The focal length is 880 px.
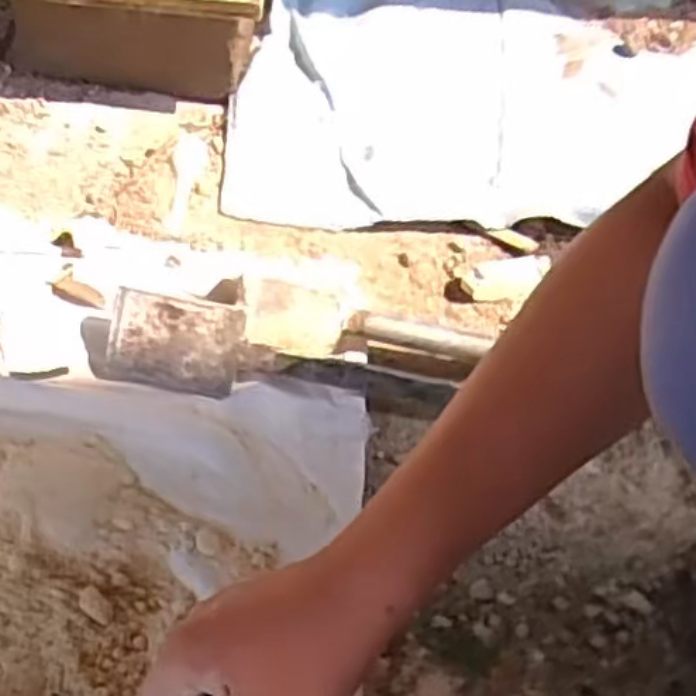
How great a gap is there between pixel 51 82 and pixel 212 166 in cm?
18.1

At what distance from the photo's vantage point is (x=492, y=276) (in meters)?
0.72

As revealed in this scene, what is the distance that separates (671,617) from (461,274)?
0.925 feet

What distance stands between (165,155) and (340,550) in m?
0.44

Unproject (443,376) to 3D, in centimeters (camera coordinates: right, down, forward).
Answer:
(6.5, 2.1, 67.0)

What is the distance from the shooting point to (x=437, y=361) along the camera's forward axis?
0.67m

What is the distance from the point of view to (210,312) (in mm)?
608

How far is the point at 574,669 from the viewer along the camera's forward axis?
0.56m

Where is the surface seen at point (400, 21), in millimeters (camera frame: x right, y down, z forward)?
(46, -312, 866)

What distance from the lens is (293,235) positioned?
0.73 metres

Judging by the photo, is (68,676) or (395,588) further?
(68,676)

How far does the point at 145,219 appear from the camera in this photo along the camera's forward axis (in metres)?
0.70

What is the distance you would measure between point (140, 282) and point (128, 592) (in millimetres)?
227

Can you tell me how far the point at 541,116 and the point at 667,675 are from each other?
0.47 metres

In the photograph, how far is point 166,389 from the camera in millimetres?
615

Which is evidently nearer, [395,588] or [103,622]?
[395,588]

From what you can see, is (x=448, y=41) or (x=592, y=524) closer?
(x=592, y=524)

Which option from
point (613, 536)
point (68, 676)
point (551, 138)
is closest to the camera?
point (68, 676)

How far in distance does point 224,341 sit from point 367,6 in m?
0.44

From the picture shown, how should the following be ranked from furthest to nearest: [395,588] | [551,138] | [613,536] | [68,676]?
[551,138] > [613,536] > [68,676] > [395,588]

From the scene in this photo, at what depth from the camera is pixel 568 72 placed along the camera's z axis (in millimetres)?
843

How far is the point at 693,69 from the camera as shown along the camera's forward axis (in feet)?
2.83

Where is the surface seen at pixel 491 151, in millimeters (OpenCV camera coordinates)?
(118, -170, 799)
